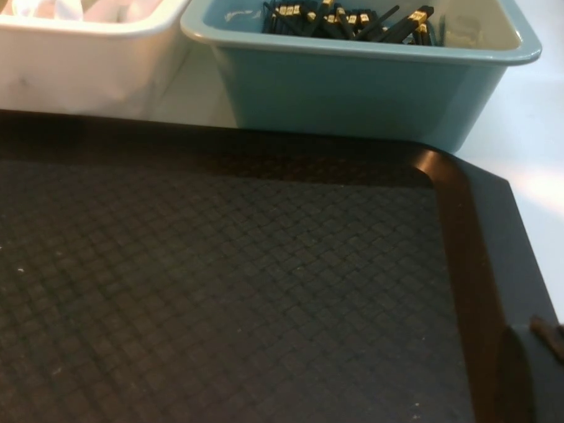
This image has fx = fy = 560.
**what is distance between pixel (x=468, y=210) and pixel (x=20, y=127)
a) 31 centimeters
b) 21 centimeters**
a

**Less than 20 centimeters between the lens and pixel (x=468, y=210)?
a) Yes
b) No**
b

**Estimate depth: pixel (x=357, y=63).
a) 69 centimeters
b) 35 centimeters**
b

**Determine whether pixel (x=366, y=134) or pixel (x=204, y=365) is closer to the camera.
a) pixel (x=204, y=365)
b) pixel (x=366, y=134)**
a

